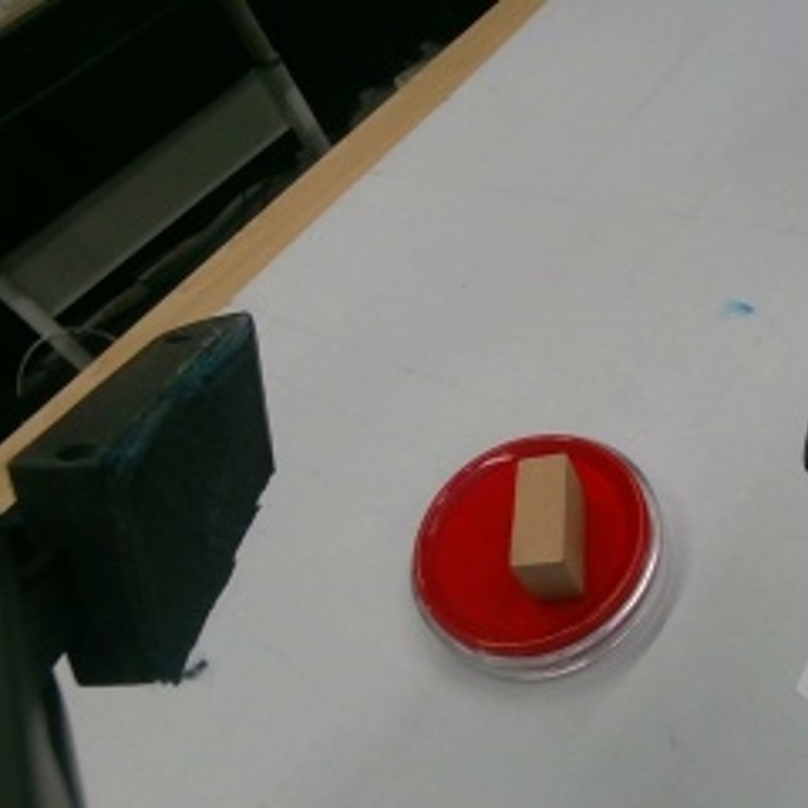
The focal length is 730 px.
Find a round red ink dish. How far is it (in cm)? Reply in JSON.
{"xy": [530, 637], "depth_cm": 20.4}
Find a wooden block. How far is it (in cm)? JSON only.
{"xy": [547, 506], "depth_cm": 20.2}
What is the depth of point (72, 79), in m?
1.41
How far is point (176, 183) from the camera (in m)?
1.62
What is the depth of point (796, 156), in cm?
32.2
